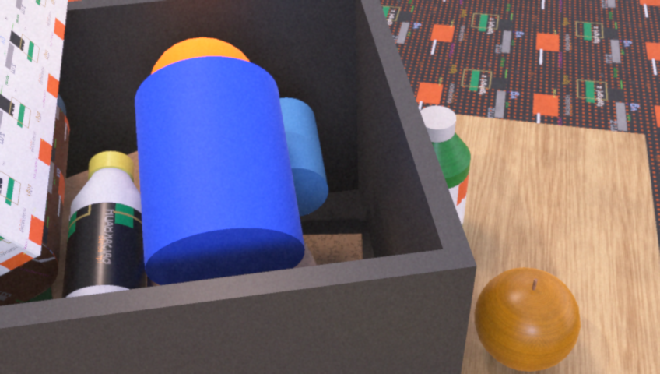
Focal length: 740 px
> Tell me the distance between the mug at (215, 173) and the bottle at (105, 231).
around 100 mm
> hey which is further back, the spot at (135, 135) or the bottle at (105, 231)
the spot at (135, 135)
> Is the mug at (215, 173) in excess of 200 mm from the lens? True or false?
true
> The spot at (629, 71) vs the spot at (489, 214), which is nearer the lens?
the spot at (489, 214)
